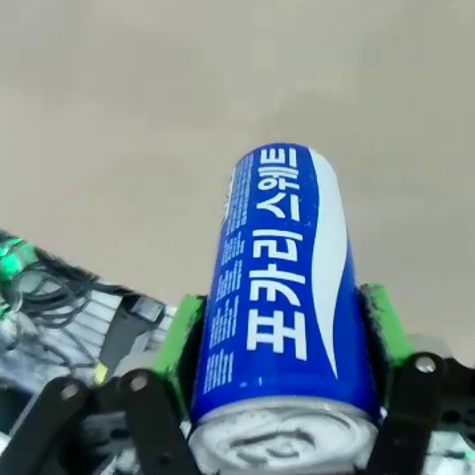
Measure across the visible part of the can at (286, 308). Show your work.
True span ≈ 4.2 cm
Endpoints: (206, 308), (360, 308)
Span in pixels = 360 - 206 = 154 px
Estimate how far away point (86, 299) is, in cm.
54.2
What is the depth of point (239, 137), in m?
0.29
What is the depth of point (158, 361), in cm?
10.6
